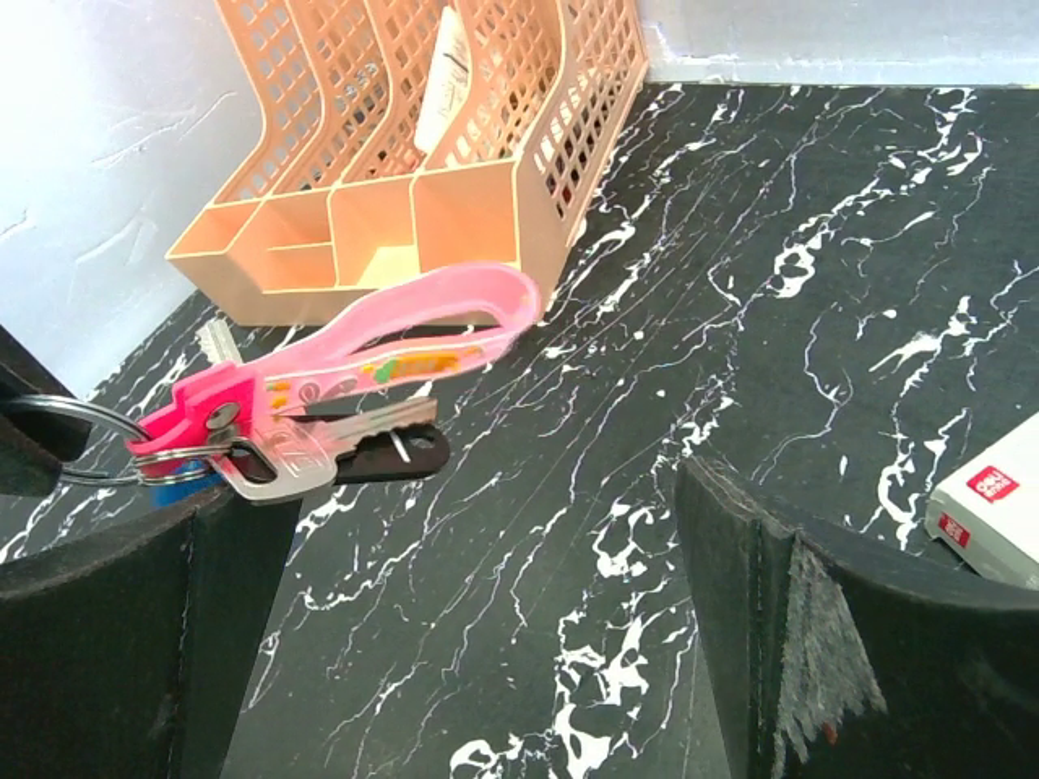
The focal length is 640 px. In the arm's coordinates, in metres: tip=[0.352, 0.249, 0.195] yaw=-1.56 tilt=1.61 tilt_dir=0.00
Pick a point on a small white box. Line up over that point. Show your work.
Small white box: at (982, 510)
Where the gripper would land: (661, 687)
Gap right in the picture ~ 0.134 m
Gap up in the picture ~ 0.033 m
Picture right, in the arm's axes = (cos(yaw), sin(yaw)) = (cos(-1.56), sin(-1.56)) = (0.011, -1.000)
Picture up, in the arm's axes = (-sin(yaw), cos(yaw)) = (1.000, 0.011)
Move = gap right * picture right + gap up * picture up = 0.134 * (0.011, -1.000) + 0.033 * (1.000, 0.011) = (0.034, -0.134) m
Target = tip + move = (0.352, 0.249) + (0.034, -0.134) = (0.386, 0.115) m
Length of the move = sqrt(0.034**2 + (-0.134)**2) = 0.138 m
Lined up before the move (within 0.02 m)? 0.138 >= 0.02, so no
